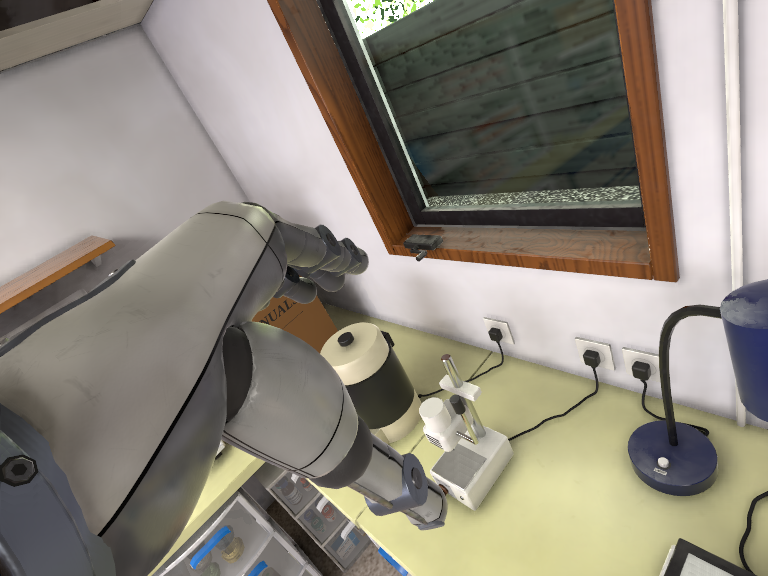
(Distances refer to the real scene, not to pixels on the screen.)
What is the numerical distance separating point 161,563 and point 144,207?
125.0cm

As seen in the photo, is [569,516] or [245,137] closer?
[569,516]

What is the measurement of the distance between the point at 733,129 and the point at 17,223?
1942 mm

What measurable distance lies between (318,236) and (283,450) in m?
0.093

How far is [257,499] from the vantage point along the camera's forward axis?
2.178m

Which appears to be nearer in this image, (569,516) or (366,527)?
(569,516)

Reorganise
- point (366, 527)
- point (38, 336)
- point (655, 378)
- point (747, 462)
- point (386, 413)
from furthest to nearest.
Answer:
1. point (386, 413)
2. point (366, 527)
3. point (655, 378)
4. point (747, 462)
5. point (38, 336)

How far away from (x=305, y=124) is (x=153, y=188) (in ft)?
2.668

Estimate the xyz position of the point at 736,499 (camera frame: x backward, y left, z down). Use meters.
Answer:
(-0.777, -0.641, 0.385)

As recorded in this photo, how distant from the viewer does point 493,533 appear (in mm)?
903

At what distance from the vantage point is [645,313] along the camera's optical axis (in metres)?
0.878

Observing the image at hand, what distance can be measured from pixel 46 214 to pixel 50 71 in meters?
0.489

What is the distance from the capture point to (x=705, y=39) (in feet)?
1.819

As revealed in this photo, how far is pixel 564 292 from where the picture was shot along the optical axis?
99.4 centimetres

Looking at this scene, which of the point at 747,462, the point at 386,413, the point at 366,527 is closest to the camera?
the point at 747,462

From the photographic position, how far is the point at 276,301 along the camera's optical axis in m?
1.457

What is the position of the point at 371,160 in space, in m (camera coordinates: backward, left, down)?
(-1.258, 0.037, -0.376)

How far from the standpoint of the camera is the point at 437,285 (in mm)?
1338

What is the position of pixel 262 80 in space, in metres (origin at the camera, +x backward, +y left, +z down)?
(-1.295, 0.369, -0.630)

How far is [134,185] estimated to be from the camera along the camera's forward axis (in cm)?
166.7

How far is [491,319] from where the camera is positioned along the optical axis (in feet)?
4.086

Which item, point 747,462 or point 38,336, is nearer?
point 38,336

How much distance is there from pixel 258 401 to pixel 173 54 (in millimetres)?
1891
